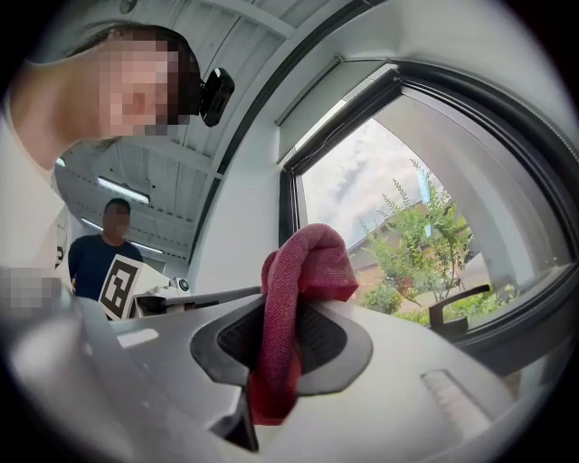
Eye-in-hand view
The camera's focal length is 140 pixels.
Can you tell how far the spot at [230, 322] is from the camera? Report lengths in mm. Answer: 60 mm.
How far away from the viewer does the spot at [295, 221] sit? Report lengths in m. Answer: 0.525 m.
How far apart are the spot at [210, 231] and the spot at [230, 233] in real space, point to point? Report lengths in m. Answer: 0.056 m.
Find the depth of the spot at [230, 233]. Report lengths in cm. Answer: 36.9 cm.
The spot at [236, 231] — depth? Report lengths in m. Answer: 0.386 m.
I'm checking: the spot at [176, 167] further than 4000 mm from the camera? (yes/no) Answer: No.
